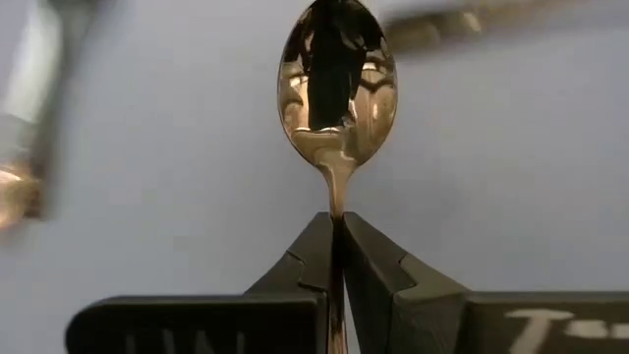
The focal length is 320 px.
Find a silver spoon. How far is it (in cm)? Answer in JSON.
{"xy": [337, 83], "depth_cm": 10.2}
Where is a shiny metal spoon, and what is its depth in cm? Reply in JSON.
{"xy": [60, 18], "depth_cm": 18.8}
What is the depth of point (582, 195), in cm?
12.0
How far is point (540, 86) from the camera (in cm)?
12.5
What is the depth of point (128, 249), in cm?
17.2
